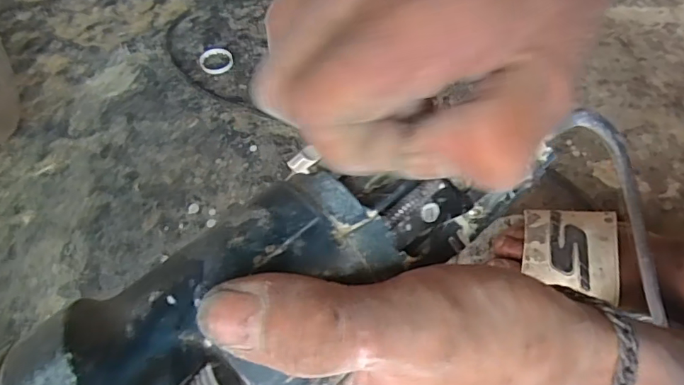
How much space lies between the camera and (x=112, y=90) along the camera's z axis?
0.61 m

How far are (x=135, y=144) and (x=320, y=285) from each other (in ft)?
1.66

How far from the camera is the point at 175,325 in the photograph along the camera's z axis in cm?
12.2

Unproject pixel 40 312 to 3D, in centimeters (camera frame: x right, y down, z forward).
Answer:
(-27.9, 11.1, 44.3)

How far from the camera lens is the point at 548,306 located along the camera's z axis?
0.458 feet

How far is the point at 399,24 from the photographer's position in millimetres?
109

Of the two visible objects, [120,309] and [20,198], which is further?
[20,198]

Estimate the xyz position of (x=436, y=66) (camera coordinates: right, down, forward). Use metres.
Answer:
(0.022, -0.029, 0.111)

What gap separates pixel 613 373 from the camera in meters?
0.15

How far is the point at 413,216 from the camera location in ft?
0.48

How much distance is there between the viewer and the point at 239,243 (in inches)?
5.24

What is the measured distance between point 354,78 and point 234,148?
1.520 ft

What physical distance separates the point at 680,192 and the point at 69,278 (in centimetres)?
64.4

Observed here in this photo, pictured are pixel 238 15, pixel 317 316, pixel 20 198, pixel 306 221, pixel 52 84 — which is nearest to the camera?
pixel 317 316

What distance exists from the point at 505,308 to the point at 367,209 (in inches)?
1.86

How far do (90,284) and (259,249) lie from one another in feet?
1.31

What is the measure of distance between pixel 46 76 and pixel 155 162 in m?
0.22

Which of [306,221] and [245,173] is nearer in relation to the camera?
[306,221]

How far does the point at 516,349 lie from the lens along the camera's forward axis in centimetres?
13.3

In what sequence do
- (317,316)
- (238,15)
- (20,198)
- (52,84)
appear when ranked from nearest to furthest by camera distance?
(317,316) → (20,198) → (52,84) → (238,15)

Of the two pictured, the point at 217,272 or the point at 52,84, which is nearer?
the point at 217,272

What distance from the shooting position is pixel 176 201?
1.699ft

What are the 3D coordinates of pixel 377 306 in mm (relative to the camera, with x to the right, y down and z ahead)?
(9, 28, 118)
